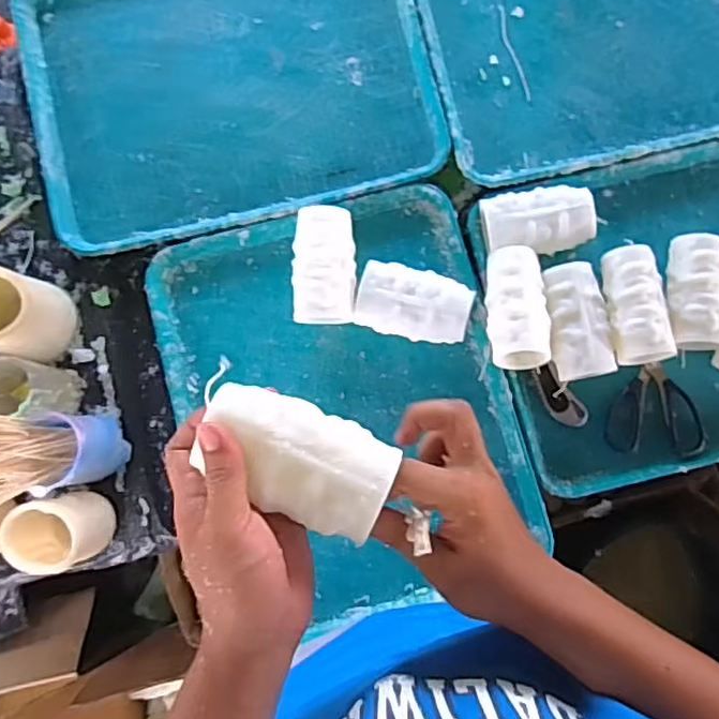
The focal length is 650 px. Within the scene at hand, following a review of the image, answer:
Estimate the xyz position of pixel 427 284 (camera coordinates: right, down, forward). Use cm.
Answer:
(7.3, -7.9, 67.1)

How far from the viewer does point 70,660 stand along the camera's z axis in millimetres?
1157

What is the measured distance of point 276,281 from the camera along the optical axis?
730 mm

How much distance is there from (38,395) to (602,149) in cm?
64.0

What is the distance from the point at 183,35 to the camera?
75.8 cm

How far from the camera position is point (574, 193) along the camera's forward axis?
667mm

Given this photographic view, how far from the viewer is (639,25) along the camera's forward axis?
71.6 cm

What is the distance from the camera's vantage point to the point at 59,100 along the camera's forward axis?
0.761 meters

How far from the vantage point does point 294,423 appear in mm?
390

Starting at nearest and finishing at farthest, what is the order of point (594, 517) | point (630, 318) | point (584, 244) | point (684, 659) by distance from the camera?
point (684, 659) < point (630, 318) < point (584, 244) < point (594, 517)

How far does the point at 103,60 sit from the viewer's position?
2.515 feet

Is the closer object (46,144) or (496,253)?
(496,253)

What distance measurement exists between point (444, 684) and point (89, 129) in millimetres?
682

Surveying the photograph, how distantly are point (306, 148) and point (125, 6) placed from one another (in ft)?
0.897

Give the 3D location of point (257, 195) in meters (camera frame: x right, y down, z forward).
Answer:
(-0.112, -0.186, 0.741)

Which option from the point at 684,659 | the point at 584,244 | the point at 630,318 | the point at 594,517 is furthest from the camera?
the point at 594,517

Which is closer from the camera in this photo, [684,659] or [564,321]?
[684,659]

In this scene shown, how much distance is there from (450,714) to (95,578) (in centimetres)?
103.5

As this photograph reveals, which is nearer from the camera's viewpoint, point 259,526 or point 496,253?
point 259,526

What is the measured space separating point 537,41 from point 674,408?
0.450m

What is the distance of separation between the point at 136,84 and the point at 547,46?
1.556ft

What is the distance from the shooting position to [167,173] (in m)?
0.745

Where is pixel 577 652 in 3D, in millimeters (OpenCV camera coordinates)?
(135, 180, 390)
